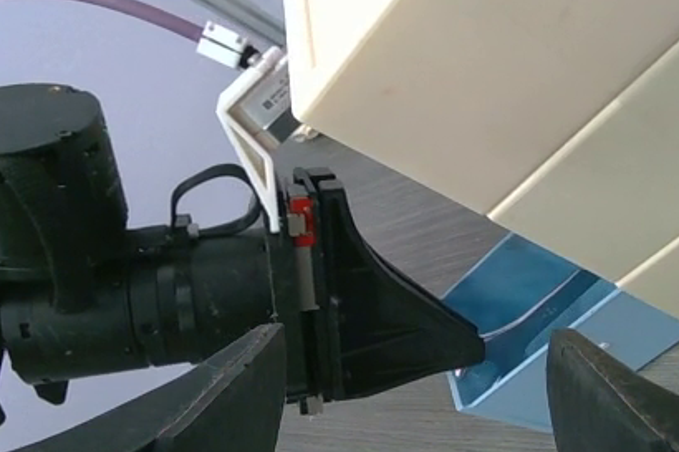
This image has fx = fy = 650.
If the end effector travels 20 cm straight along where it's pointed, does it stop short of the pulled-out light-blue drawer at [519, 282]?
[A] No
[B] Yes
A

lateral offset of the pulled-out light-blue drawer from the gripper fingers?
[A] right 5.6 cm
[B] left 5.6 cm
A

